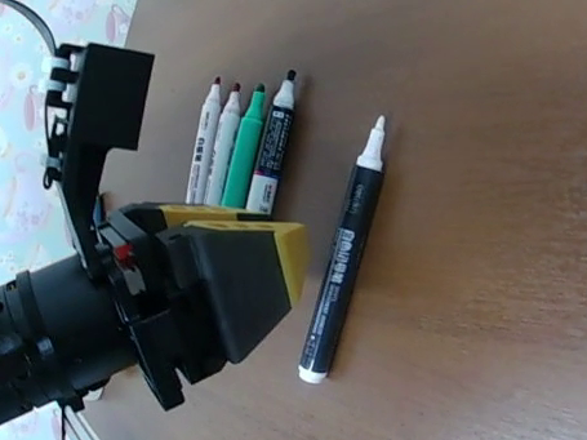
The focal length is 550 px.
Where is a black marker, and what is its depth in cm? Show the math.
Position in the image: (368, 176)
Endpoints: (310, 383), (384, 118)
Apparent span = √((384 − 310)² + (383 − 118)²) = 275 px
Physical span ≈ 14.2 cm
Depth = focal length × physical span ÷ apparent span = 550 × 14.2 ÷ 275 = 28.4 cm
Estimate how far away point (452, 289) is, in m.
0.230
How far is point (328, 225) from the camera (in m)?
0.297
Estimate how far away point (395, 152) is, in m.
0.267
